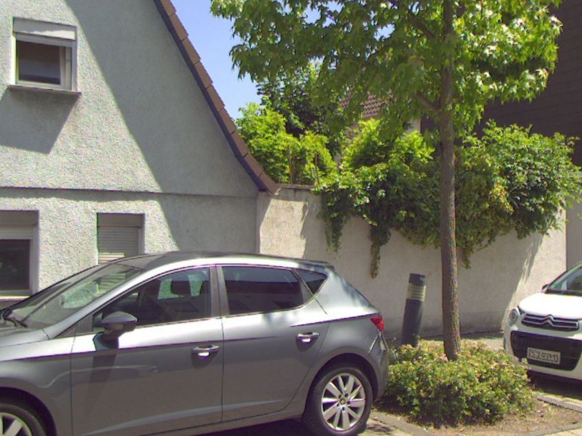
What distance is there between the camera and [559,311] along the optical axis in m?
7.56

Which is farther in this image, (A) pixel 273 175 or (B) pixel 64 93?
(A) pixel 273 175

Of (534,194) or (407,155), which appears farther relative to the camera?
(407,155)

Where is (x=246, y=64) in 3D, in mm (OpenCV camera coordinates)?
(-445, -1441, 6663)

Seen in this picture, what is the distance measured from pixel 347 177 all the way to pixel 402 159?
7.50 feet

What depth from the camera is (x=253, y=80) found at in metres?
6.78

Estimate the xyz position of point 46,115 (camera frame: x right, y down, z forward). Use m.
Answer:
(-3.04, -1.23, 8.33)

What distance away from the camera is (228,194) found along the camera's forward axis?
9.72m

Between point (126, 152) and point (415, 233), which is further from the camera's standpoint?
point (415, 233)

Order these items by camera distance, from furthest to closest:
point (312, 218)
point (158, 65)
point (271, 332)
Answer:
1. point (312, 218)
2. point (158, 65)
3. point (271, 332)

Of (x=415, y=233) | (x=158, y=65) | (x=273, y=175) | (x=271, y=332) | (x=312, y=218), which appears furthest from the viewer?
(x=273, y=175)

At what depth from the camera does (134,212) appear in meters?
9.03

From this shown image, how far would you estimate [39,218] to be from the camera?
8.30 meters

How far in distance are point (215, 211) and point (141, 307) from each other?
12.2ft

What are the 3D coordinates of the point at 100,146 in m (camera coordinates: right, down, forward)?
(-2.46, -0.89, 8.69)

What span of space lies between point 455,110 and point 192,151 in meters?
3.60

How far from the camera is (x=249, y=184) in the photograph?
390 inches

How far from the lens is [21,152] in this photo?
26.7 ft

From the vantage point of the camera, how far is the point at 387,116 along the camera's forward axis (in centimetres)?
822

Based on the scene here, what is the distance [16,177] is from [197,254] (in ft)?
8.59

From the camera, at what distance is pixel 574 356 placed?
24.0 ft

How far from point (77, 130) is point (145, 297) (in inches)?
130

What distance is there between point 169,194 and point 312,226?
234 centimetres
